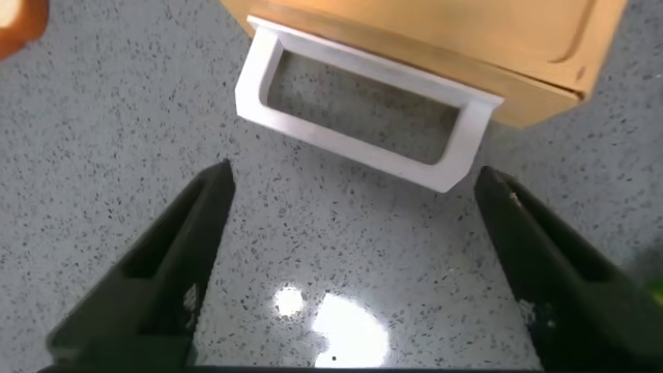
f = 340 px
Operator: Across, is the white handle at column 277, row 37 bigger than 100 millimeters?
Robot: no
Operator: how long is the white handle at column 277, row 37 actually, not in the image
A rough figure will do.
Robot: 145 millimeters
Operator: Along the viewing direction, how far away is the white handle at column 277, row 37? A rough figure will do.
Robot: 202 millimeters
